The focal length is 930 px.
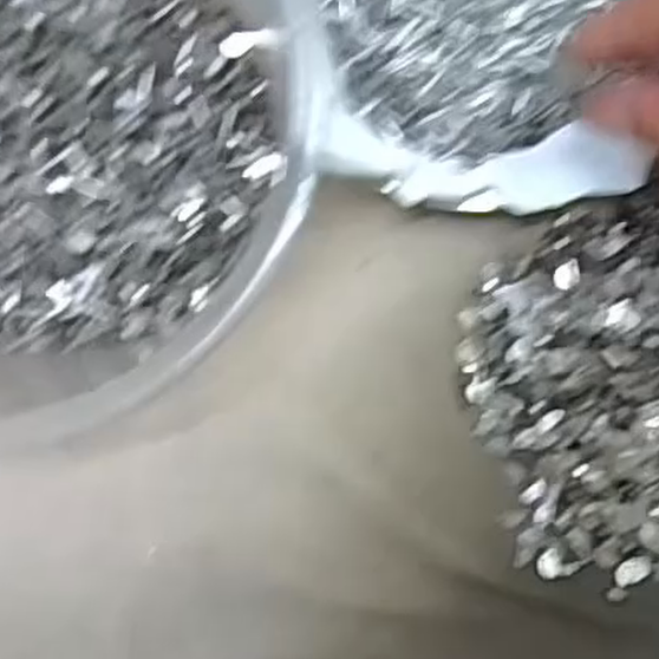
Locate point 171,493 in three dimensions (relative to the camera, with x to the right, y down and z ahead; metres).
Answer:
(-0.040, 0.042, 0.249)

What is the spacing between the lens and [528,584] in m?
0.246

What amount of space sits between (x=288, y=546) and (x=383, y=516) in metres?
0.026

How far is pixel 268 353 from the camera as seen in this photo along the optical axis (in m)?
0.248

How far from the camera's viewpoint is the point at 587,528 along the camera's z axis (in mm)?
244

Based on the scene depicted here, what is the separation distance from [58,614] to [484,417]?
0.121m

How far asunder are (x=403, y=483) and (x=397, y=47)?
0.118m

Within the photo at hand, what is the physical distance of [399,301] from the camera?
25.0 cm

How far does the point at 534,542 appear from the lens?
245 mm

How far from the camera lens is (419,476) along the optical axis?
0.248 metres

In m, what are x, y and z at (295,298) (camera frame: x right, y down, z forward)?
(-0.009, -0.008, 0.250)

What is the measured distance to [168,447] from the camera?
0.249 m

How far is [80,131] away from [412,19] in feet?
0.302

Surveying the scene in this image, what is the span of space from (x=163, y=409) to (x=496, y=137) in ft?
0.375

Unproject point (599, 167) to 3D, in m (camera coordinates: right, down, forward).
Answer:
(0.067, -0.040, 0.224)

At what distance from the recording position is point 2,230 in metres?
0.232

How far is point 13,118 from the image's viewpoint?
225 millimetres

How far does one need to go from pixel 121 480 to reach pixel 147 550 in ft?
0.064
